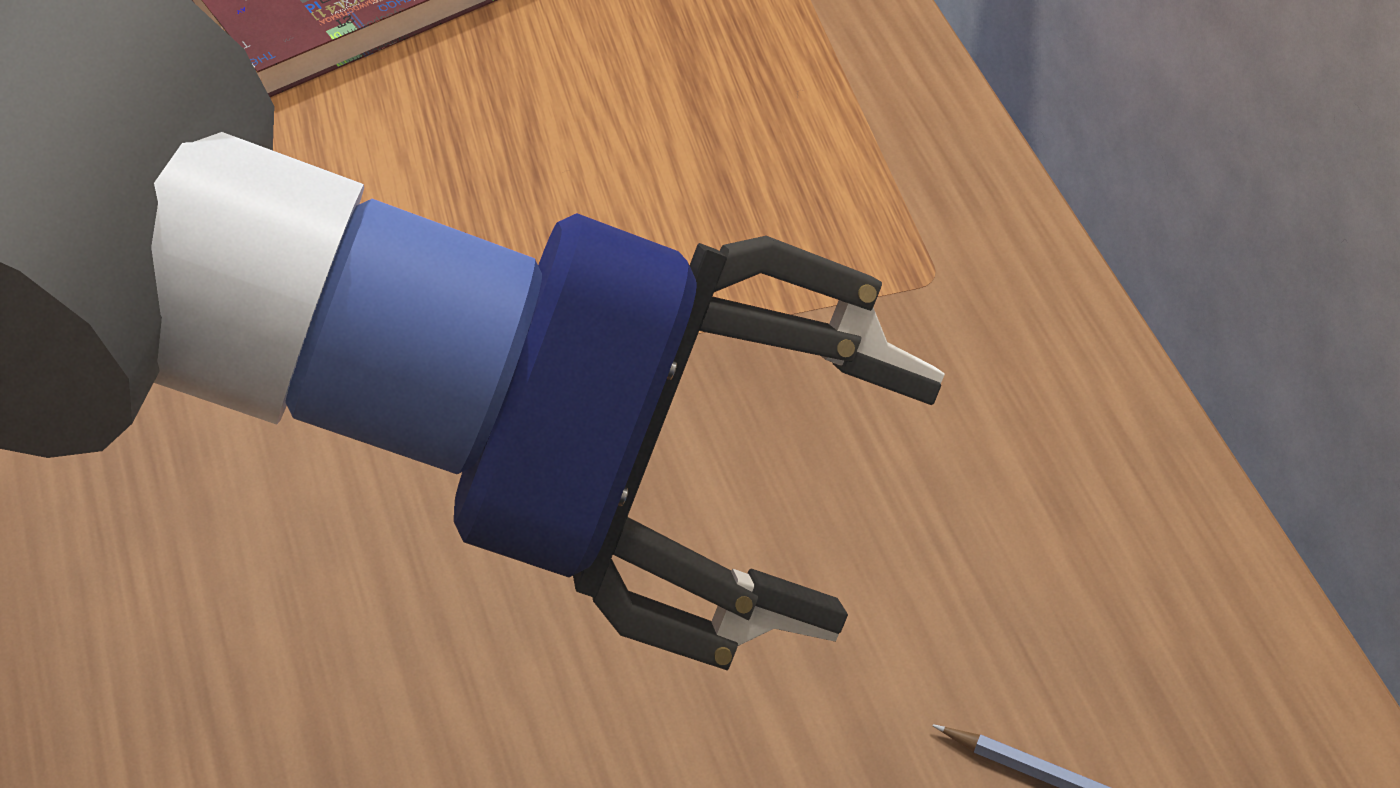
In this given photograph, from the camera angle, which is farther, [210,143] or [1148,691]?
[1148,691]

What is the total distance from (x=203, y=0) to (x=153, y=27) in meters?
0.402

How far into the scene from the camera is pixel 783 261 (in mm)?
450

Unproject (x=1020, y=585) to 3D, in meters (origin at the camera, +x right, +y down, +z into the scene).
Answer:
(0.115, 0.069, 0.641)

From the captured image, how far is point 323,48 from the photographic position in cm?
79.0

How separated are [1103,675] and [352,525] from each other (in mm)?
275

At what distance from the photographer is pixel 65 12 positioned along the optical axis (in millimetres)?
415

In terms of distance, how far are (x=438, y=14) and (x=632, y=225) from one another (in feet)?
0.512

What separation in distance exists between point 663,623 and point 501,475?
6.5 cm

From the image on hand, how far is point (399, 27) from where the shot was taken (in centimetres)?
80.8

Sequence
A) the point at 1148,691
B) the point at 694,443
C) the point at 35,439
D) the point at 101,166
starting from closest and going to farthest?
the point at 101,166
the point at 35,439
the point at 1148,691
the point at 694,443

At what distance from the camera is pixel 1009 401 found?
0.691 meters

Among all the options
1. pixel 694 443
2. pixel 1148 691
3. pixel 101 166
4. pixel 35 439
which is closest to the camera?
pixel 101 166

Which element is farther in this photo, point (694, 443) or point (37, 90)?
point (694, 443)

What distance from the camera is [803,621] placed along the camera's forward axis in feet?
1.542

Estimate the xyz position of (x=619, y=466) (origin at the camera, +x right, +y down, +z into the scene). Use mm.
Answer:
(-20, 18, 435)

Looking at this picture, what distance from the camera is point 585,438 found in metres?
0.432

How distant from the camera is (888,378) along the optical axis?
1.509ft

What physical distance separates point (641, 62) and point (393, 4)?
115mm

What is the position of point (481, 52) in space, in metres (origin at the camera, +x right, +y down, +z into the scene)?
(-0.099, -0.155, 0.808)

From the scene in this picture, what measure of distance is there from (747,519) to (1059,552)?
4.51 inches

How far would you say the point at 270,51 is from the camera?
2.565 ft

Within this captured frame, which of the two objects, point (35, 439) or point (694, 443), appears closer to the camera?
point (35, 439)
